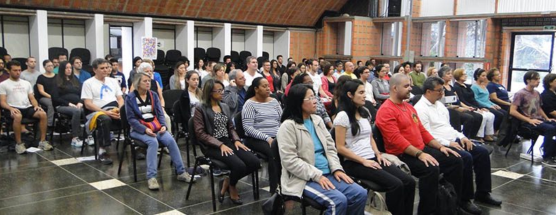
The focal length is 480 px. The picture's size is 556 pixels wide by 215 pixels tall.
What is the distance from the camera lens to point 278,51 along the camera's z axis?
51.7ft

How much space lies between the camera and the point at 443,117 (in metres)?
4.52

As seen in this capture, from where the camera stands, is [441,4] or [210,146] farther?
[441,4]

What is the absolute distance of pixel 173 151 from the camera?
492 centimetres

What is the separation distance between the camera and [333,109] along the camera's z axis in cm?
556

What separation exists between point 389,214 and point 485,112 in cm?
465

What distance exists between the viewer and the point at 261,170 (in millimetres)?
5578

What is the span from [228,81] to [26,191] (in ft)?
12.1

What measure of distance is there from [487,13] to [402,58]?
2.73 m

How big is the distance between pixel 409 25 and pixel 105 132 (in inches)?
438

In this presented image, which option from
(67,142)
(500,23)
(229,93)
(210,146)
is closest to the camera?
(210,146)

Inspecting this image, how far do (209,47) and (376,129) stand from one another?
10214 millimetres

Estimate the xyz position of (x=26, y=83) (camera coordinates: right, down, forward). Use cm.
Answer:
(-335, -32, 643)

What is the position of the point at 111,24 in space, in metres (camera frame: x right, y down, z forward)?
(-3.98, -2.00, 11.54)

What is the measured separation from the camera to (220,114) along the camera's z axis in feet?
14.8

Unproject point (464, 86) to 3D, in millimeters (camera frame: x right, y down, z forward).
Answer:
(2919, -324, 7576)

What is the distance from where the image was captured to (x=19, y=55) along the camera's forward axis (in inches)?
408

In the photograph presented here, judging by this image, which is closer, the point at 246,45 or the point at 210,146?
the point at 210,146

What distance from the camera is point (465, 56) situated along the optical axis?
1388cm

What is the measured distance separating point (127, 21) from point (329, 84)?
223 inches

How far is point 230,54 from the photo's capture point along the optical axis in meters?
13.7

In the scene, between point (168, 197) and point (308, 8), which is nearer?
point (168, 197)

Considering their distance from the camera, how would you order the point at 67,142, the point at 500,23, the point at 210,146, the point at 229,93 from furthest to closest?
the point at 500,23, the point at 67,142, the point at 229,93, the point at 210,146
